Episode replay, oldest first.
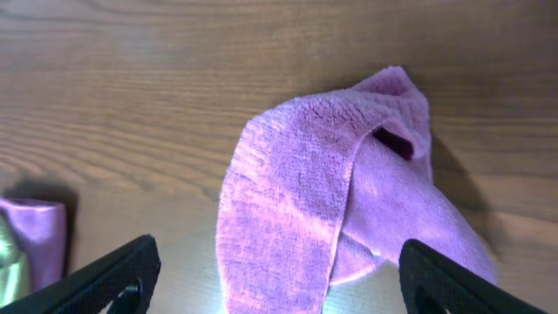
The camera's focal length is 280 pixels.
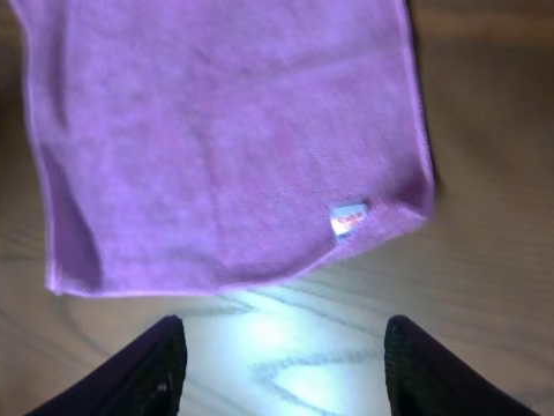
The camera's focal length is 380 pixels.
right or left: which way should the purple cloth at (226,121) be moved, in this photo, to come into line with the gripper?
right

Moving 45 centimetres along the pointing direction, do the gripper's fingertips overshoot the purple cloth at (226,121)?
yes

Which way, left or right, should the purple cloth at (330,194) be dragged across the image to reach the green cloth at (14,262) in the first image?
left

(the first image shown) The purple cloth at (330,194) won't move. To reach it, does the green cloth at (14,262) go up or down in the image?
up

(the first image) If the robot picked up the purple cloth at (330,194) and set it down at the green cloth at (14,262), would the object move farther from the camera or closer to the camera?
farther

